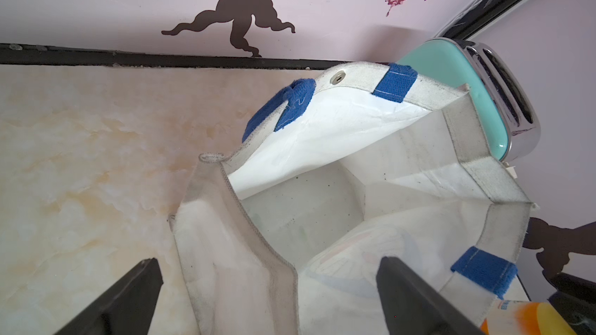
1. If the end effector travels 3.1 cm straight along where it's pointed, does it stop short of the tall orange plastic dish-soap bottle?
yes
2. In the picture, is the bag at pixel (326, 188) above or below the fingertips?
above
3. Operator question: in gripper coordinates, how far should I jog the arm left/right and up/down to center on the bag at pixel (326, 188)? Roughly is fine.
right by 11 cm, then down by 18 cm
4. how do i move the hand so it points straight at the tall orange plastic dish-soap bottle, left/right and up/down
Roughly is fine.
right by 27 cm, then down by 19 cm
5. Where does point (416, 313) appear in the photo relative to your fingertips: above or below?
below
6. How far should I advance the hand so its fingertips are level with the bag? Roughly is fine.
28 cm
